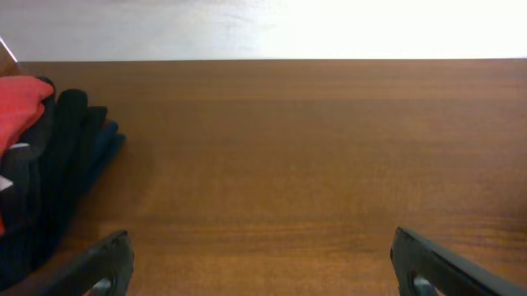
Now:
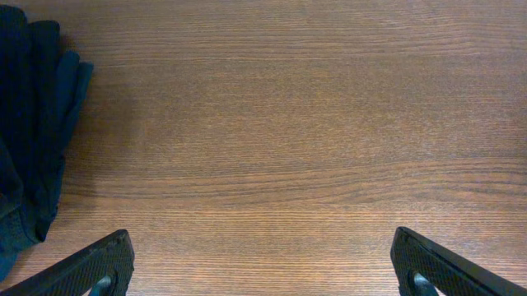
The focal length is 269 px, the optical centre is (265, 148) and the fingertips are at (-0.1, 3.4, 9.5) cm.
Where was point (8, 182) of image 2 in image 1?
[32, 201]
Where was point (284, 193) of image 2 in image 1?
[283, 242]
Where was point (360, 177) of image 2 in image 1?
[356, 229]
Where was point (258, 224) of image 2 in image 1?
[257, 271]
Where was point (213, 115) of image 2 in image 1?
[221, 177]
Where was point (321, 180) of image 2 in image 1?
[319, 231]
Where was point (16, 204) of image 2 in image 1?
[27, 224]
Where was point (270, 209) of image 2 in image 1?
[270, 256]
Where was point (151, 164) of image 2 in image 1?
[159, 212]
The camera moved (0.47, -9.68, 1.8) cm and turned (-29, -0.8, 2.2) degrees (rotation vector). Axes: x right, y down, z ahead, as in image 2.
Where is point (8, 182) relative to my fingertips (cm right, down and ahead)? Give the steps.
Same point in image 1: (32, 201)
Lens distortion: small
Corrected for the turn = (32, 201) rotated by (29, 0.8, -2.2) degrees = (33, 71)
Parallax in y = 71 - 182 = -111 px
Pixels from centre = 71 - 148 = -77 px
Depth = (focal length * move down - pixels from centre * move ahead) / parallax = (269 * (-9.68) - (-77) * 1.8) / (-111) = (-2603.92 - (-138.6)) / (-111) = -2465.32 / (-111) = 22.2 cm
Right of the camera ~ -21.5 cm
Down from the camera ~ 2.9 cm
From the fingertips = (right, down, depth) - fingertips = (-21.5, 2.9, 22.2) - (-0.1, 3.4, 9.5) = (-21.4, -0.5, 12.7) cm
Between the fingers? no
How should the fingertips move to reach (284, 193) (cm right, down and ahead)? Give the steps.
Same point in image 1: (283, 242)
Lens distortion: small
Corrected for the turn = (283, 242) rotated by (29, 0.8, -2.2) degrees = (287, 101)
Parallax in y = 101 - 193 = -92 px
Pixels from centre = 101 - 148 = -47 px
Depth = (focal length * move down - pixels from centre * move ahead) / parallax = (269 * (-9.68) - (-47) * 1.8) / (-92) = (-2603.92 - (-84.6)) / (-92) = -2519.32 / (-92) = 27.4 cm
Right of the camera = (x - centre x) * depth / focal length = (284 - 265) * 27.4 / 269 = 1.9 cm
Down from the camera = (y - centre y) * depth / focal length = (193 - 148) * 27.4 / 269 = 4.6 cm
From the fingertips = (right, down, depth) - fingertips = (1.9, 4.6, 27.4) - (-0.1, 3.4, 9.5) = (2.0, 1.2, 17.9) cm
Between the fingers? no
